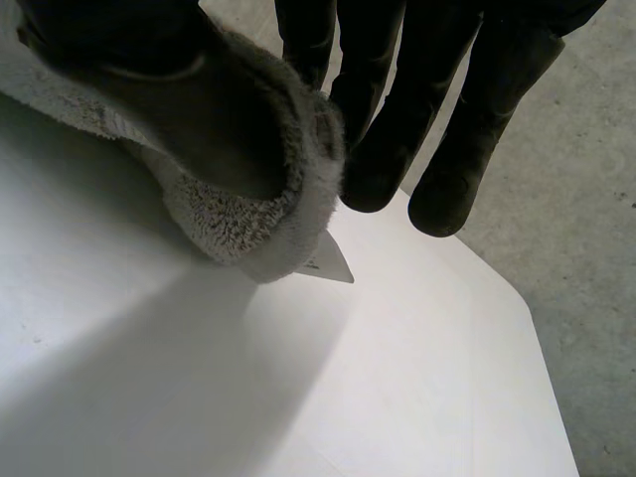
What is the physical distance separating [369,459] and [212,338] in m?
0.104

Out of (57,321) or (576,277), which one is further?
(576,277)

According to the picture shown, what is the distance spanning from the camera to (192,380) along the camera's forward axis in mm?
178

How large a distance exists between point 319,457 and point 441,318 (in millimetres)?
232

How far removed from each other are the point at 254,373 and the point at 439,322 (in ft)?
0.753

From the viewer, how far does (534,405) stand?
384 millimetres

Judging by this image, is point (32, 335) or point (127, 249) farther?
point (127, 249)

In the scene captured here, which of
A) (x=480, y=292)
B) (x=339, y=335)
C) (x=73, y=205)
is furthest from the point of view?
(x=480, y=292)

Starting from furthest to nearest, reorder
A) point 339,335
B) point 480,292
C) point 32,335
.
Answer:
point 480,292 → point 339,335 → point 32,335

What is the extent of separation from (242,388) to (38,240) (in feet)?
0.381

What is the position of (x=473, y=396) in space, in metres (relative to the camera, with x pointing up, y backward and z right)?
(-0.132, -0.319, 0.131)

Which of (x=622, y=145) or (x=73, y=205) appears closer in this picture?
(x=73, y=205)

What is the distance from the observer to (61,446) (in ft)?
0.438

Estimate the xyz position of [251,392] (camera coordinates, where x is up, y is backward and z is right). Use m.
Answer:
(-0.077, -0.192, -0.031)

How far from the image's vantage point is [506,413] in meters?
0.334

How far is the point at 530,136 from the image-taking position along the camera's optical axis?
0.594 m

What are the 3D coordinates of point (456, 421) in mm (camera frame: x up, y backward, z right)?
(-134, -279, 102)

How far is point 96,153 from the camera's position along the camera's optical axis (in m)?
0.227

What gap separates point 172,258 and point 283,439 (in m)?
0.109

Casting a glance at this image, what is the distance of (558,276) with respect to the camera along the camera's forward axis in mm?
639

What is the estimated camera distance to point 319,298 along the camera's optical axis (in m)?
0.279

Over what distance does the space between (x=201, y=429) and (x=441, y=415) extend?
17.9 centimetres

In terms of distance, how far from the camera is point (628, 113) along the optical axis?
1.783 ft
